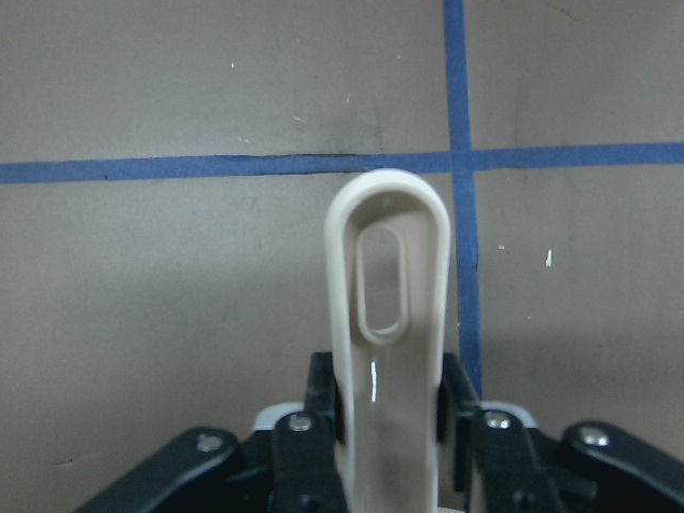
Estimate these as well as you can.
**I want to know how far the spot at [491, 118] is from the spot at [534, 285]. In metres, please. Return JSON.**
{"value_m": 0.08}

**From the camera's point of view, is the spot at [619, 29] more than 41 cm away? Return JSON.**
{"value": false}

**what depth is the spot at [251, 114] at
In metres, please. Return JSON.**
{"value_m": 0.24}

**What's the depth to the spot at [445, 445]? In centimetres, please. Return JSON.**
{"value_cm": 14}

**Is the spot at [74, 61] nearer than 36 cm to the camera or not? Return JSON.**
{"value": true}

